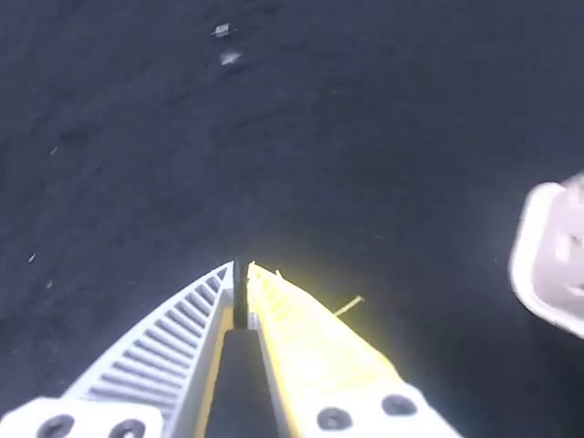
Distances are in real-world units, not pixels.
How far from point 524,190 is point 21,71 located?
10.33 inches

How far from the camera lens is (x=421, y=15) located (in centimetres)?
24.8

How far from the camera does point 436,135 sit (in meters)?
0.226

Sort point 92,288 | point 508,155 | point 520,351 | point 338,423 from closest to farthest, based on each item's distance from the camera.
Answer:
point 338,423 < point 92,288 < point 520,351 < point 508,155

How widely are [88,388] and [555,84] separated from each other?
11.19 inches

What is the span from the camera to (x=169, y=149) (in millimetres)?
199

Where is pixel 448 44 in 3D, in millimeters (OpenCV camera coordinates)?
(93, -103, 245)

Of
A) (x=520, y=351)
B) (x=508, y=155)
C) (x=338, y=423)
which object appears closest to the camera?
(x=338, y=423)

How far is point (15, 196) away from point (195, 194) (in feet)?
0.253

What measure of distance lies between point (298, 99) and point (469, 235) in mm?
113

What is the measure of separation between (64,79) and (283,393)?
189 millimetres

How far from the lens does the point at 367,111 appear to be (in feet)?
0.733

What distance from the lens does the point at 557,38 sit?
260 millimetres

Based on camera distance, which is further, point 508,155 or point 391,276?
point 508,155

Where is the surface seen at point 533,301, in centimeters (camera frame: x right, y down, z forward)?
(11.8, 4.0, 20.1)

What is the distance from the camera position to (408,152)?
22.0cm

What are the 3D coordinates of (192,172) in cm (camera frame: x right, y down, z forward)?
(-4.7, -2.3, 19.7)

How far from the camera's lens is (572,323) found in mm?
200

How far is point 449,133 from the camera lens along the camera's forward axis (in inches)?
8.95

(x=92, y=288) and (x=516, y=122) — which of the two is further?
(x=516, y=122)

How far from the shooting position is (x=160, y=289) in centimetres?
18.0

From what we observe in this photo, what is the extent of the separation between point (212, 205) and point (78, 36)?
11.0 centimetres

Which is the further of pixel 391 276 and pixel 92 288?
pixel 391 276
